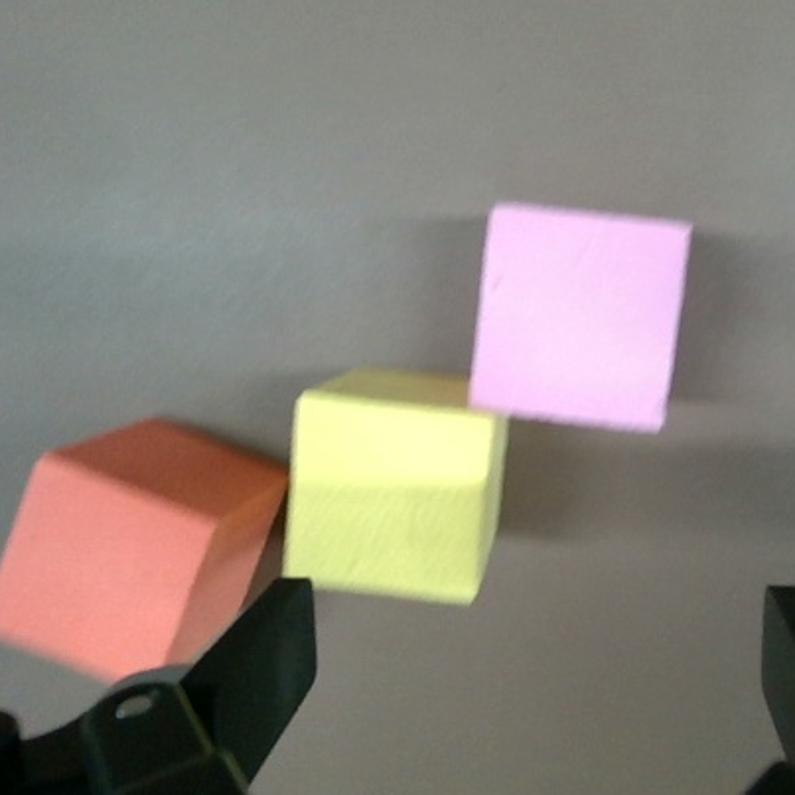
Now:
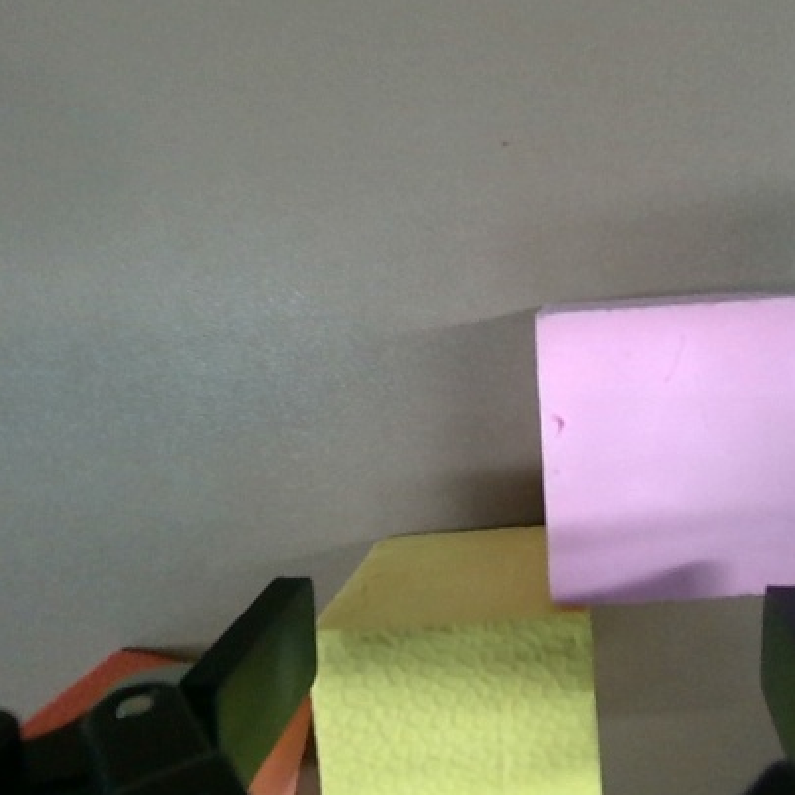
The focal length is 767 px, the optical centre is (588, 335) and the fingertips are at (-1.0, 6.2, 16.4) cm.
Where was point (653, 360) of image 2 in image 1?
[567, 252]
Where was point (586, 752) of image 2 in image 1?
[479, 513]
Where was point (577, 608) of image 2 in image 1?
[486, 410]
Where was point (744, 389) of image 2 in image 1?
[626, 282]
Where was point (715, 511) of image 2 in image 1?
[591, 361]
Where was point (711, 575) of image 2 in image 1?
[581, 403]
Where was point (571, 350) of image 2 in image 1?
[511, 237]
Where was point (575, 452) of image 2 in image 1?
[503, 306]
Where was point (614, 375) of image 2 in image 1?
[538, 258]
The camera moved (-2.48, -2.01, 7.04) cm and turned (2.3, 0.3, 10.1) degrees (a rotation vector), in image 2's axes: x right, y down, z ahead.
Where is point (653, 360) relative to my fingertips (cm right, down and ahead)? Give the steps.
Match in image 1: (567, 252)
Lens distortion: small
Corrected for the turn = (567, 252) rotated by (-2.3, -0.3, -10.1) degrees = (552, 288)
Disparity in x = 552 − 653 = -101 px
Pixels from centre = 552 − 588 = -36 px
Depth = (focal length × move right − pixels from centre × move ahead) ÷ disparity = (767 × (-2.48) − (-36) × 7.04) ÷ (-101) = (-1902.16 − (-253.44)) ÷ (-101) = -1648.72 ÷ (-101) = 16.3 cm
Right of the camera = (x − centre x) × depth ÷ focal length = (653 − 588) × 16.3 ÷ 767 = 1.4 cm
Down from the camera = (y − centre y) × depth ÷ focal length = (360 − 335) × 16.3 ÷ 767 = 0.5 cm
From the fingertips = (right, down, depth) − fingertips = (1.4, 0.5, 16.3) − (-1.0, 6.2, 16.4) = (2.4, -5.7, -0.1) cm
Between the fingers? no
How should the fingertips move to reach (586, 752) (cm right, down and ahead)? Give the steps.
Match in image 1: (479, 513)
Lens distortion: small
Corrected for the turn = (479, 513) rotated by (-2.3, -0.3, -10.1) degrees = (510, 563)
Disparity in y = 563 − 752 = -189 px
Pixels from centre = 563 − 335 = 228 px
Depth = (focal length × move down − pixels from centre × move ahead) ÷ disparity = (767 × (-2.01) − 228 × 7.04) ÷ (-189) = (-1541.67 − 1605.12) ÷ (-189) = -3146.79 ÷ (-189) = 16.6 cm
Right of the camera = (x − centre x) × depth ÷ focal length = (586 − 588) × 16.6 ÷ 767 = 0.0 cm
Down from the camera = (y − centre y) × depth ÷ focal length = (752 − 335) × 16.6 ÷ 767 = 9.0 cm
From the fingertips = (right, down, depth) − fingertips = (0.0, 9.0, 16.6) − (-1.0, 6.2, 16.4) = (1.0, 2.8, 0.2) cm
Between the fingers? no
